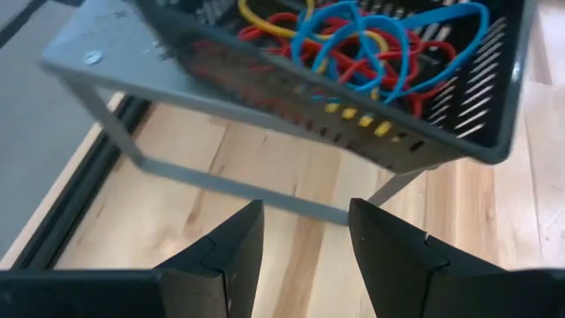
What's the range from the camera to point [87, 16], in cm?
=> 17.2 centimeters
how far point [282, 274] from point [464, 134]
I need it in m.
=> 0.198 meters
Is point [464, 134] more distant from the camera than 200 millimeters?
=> no
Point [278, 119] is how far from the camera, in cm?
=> 15.3 centimeters
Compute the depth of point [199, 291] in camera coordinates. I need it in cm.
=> 4.4 centimeters
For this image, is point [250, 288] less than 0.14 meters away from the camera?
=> yes
